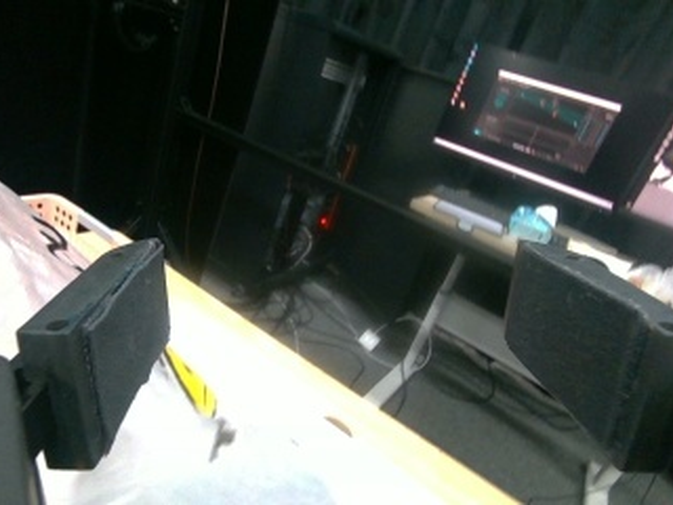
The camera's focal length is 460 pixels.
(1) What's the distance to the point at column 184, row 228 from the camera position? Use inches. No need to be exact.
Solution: Looks like 66 in.
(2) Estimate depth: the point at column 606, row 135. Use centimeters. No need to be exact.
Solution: 143 cm.
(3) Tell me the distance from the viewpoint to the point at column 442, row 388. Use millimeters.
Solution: Depth: 1847 mm.
